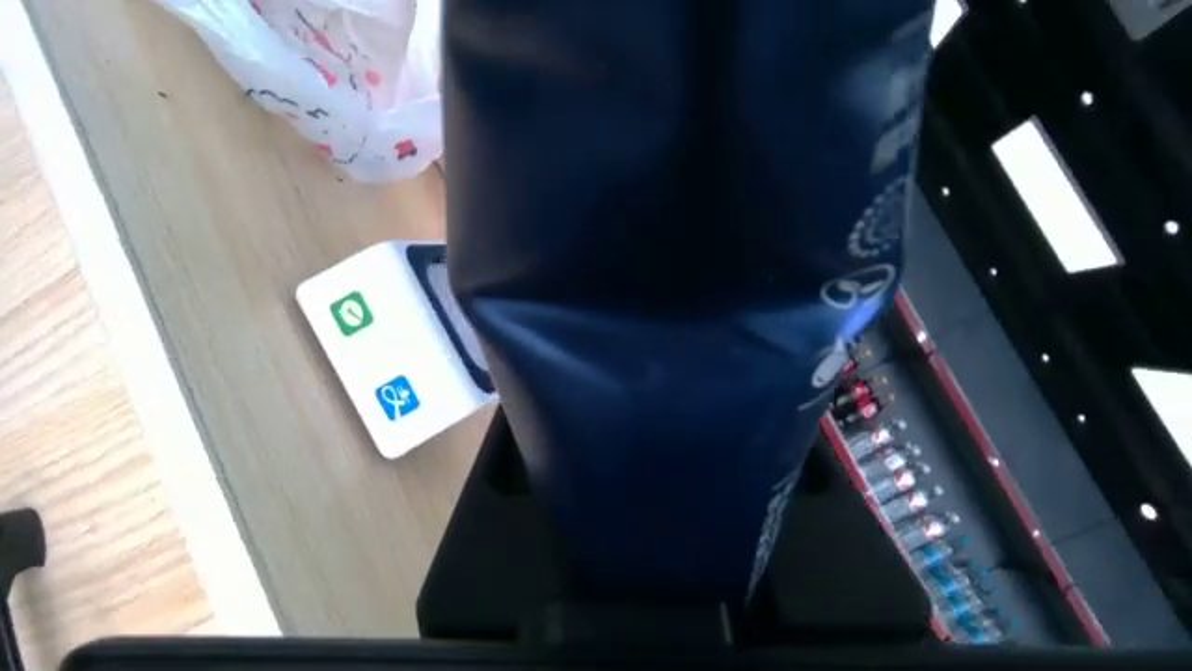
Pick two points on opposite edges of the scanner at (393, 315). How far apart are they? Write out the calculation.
True size ≈ 9.3 cm
Edges: (358, 251), (452, 423)
Size in the image = √((452 − 358)² + (423 − 251)²) = 196 px
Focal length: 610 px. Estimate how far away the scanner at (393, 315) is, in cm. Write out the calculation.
Depth = focal length × true size / size in the image = 610 × 9.3 / 196 = 28.9 cm
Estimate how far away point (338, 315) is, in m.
0.290
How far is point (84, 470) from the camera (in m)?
0.217
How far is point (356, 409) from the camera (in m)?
0.298
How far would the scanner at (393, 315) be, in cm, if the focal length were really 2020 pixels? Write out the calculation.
Depth = focal length × true size / size in the image = 2020 × 9.3 / 196 = 95.8 cm
